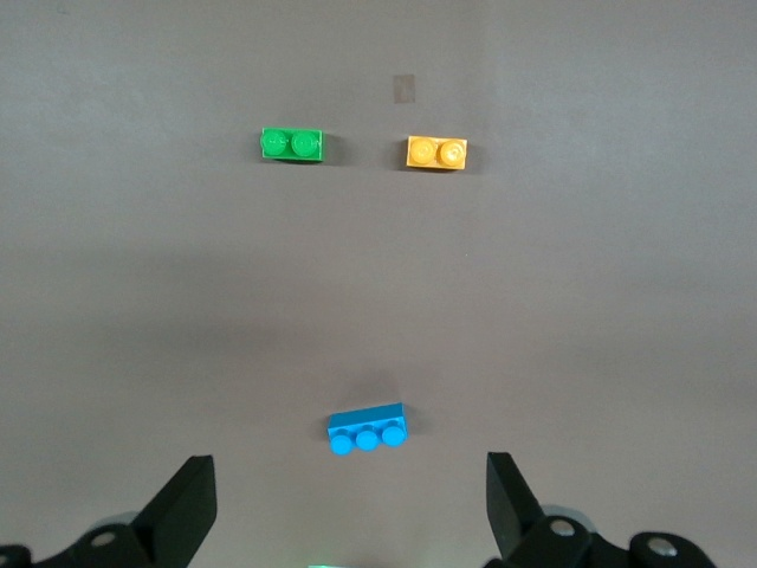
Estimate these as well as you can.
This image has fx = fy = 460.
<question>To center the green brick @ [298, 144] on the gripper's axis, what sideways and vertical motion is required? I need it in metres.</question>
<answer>Move 0.076 m to the left and 0.182 m up.</answer>
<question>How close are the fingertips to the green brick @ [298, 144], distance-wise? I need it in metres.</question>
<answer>0.378 m, roughly.</answer>
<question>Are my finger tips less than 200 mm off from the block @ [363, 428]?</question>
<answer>No</answer>
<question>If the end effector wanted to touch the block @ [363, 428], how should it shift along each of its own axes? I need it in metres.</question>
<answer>In the end effector's frame, the offset from the fingertips to the block @ [363, 428] is 0.013 m to the left, 0.142 m down and 0.382 m forward.</answer>
